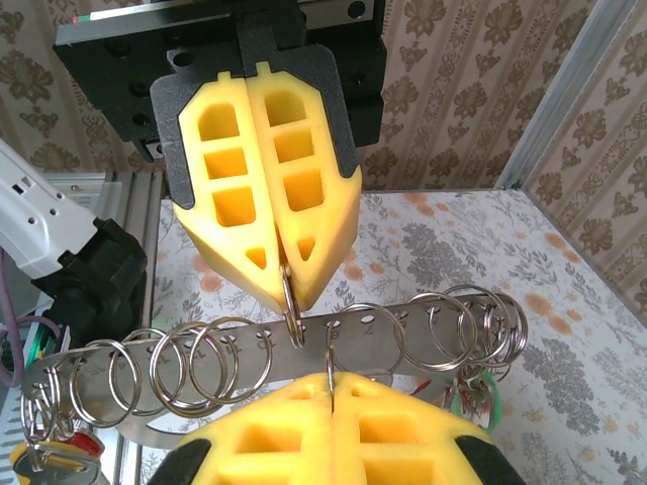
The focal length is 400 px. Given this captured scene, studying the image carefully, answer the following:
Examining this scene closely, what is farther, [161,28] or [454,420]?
[161,28]

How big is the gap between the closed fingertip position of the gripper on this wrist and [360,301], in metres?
0.460

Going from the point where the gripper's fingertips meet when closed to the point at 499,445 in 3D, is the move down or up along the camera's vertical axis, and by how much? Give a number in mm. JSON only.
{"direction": "down", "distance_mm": 190}

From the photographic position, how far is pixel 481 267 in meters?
0.636

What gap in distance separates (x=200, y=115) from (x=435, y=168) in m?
0.777

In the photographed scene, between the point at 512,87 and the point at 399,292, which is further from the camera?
the point at 512,87

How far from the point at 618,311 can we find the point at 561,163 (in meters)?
0.314

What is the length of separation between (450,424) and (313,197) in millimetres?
68

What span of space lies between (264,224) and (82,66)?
75 millimetres

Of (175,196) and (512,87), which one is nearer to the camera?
(175,196)

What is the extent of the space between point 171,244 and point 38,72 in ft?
0.954

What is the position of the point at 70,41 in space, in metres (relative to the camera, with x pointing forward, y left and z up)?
(0.109, 0.071, 0.056)

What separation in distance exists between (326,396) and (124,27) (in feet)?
0.373

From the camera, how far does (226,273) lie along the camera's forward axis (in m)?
0.111

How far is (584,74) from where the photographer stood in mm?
705

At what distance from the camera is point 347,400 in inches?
2.98

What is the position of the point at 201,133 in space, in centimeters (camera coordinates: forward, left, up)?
(10.7, 3.4, 2.9)

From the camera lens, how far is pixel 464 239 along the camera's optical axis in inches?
26.69

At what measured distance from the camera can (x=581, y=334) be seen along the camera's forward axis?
566mm

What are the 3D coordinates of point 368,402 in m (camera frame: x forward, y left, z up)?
(0.075, -0.008, -0.030)

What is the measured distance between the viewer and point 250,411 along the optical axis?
2.86 inches

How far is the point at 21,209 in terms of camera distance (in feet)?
1.032

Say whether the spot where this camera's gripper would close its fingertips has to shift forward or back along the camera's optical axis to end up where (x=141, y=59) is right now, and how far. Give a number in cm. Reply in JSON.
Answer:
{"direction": "forward", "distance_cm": 2.5}

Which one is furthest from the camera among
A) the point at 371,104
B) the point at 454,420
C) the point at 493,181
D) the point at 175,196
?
the point at 493,181

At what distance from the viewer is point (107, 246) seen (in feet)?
1.229

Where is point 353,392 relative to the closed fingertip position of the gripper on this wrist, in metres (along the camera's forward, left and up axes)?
(-0.012, -0.004, 0.004)

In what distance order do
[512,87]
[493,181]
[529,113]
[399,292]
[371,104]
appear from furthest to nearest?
1. [493,181]
2. [529,113]
3. [512,87]
4. [399,292]
5. [371,104]
